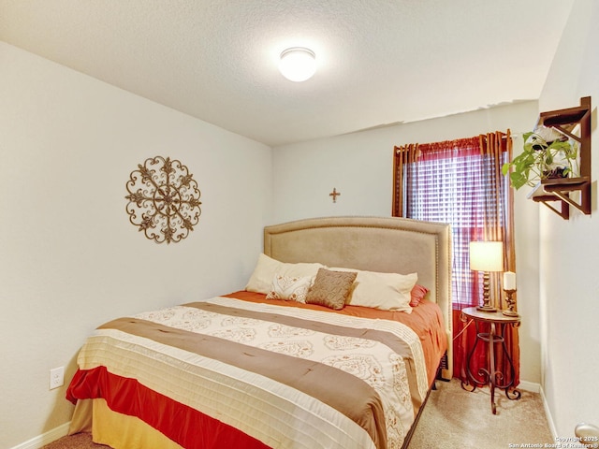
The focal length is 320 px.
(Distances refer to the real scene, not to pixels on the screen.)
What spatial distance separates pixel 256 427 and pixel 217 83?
2.27 m

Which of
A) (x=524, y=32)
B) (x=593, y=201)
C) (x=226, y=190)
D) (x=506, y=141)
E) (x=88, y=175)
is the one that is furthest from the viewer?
(x=226, y=190)

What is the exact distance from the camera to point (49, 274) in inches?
83.0

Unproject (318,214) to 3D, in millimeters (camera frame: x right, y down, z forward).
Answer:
(231, -118, 3855)

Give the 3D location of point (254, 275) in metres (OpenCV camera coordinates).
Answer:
(-0.49, 0.55, 3.43)

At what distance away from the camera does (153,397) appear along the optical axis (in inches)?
65.8

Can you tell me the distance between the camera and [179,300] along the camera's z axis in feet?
9.73

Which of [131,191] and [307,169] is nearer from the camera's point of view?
[131,191]

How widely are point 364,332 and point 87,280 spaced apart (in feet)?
6.49

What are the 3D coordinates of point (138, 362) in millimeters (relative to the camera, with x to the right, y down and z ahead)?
(-909, 777, 1801)

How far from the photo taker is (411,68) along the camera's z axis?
7.25 ft

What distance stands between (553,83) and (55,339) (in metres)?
3.68

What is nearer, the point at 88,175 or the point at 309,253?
the point at 88,175

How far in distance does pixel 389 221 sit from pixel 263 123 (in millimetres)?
1651

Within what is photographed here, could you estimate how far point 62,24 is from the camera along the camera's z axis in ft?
5.80

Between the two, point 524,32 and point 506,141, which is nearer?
point 524,32

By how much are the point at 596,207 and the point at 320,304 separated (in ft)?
6.37

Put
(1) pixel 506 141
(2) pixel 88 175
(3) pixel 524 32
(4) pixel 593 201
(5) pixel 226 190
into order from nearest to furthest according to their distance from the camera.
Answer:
1. (4) pixel 593 201
2. (3) pixel 524 32
3. (2) pixel 88 175
4. (1) pixel 506 141
5. (5) pixel 226 190

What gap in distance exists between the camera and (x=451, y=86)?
2482 millimetres

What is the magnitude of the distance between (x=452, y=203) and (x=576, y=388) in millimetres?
1837

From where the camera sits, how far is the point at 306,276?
10.0ft

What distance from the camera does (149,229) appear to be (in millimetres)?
2730

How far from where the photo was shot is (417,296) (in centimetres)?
281
